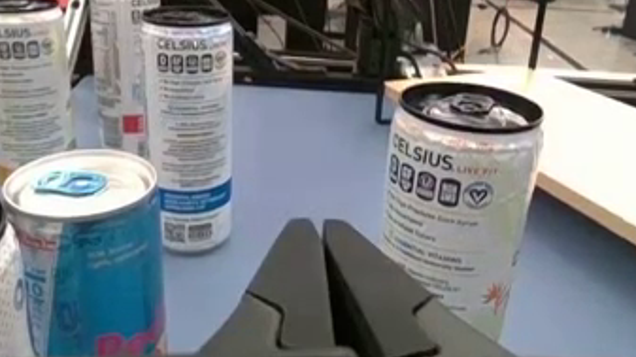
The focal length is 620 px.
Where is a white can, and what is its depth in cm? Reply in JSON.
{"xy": [187, 33], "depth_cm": 35.8}
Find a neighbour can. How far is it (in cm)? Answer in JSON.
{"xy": [82, 203], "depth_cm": 20.0}
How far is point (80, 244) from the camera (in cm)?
19.7
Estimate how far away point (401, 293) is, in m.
0.076
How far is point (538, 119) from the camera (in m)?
0.227
